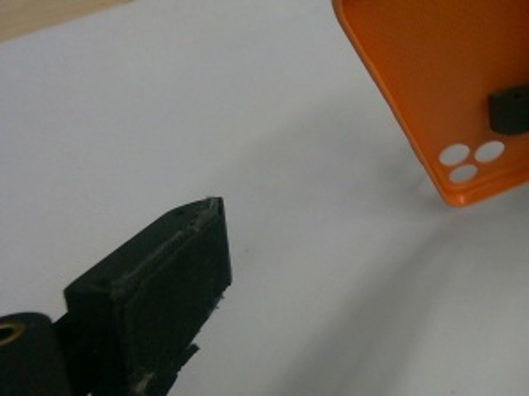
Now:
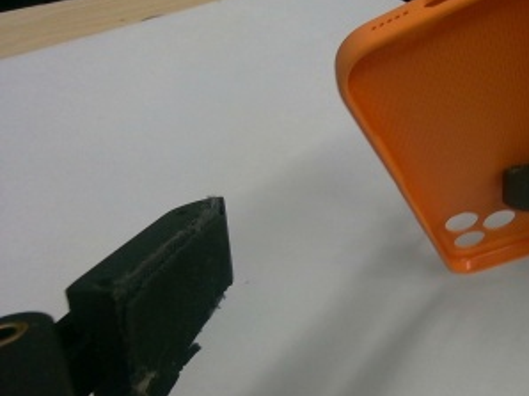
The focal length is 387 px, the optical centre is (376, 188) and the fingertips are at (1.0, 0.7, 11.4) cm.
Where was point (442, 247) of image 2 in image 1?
[439, 182]
